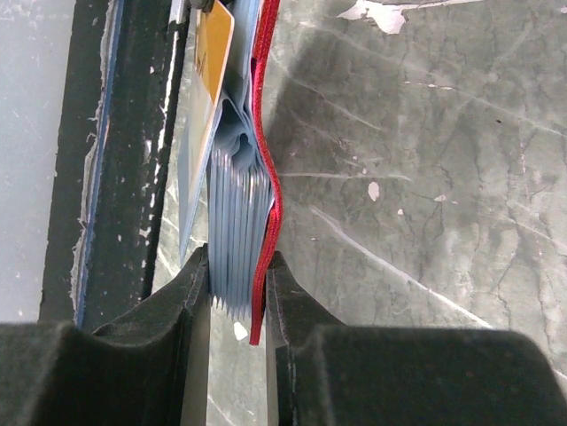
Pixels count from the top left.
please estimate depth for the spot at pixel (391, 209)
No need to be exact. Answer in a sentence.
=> The spot at pixel (391, 209) is at a depth of 0.18 metres.
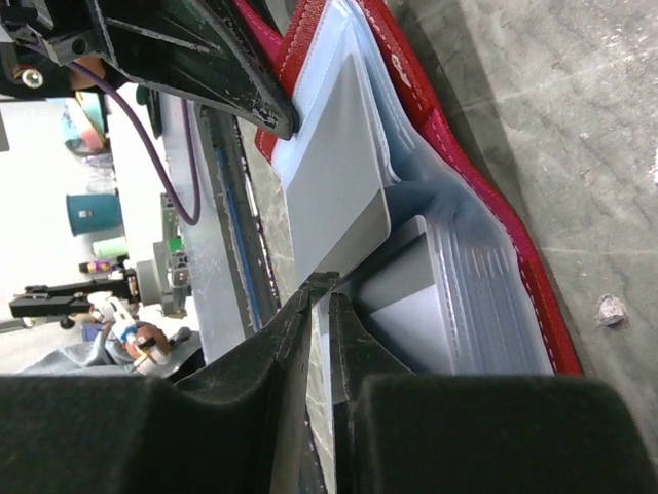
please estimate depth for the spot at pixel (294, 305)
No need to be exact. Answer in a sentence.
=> The spot at pixel (294, 305) is at a depth of 0.13 metres.
